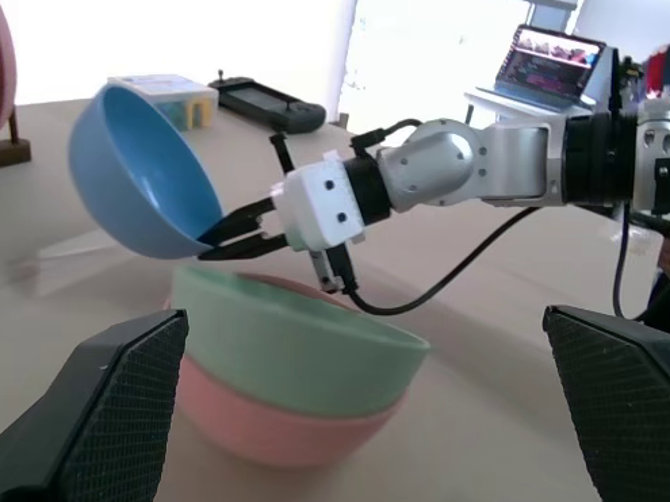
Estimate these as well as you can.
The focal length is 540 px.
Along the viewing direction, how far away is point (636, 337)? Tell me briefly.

Roughly 76 millimeters from the viewpoint.

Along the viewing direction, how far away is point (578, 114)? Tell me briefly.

Roughly 341 millimeters from the viewpoint.

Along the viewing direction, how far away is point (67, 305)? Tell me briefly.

Roughly 360 millimeters from the viewpoint.

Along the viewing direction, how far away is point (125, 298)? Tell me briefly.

Roughly 376 millimeters from the viewpoint.

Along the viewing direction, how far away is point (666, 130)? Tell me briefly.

Roughly 308 millimeters from the viewpoint.

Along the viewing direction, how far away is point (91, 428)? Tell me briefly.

Roughly 61 millimeters from the viewpoint.

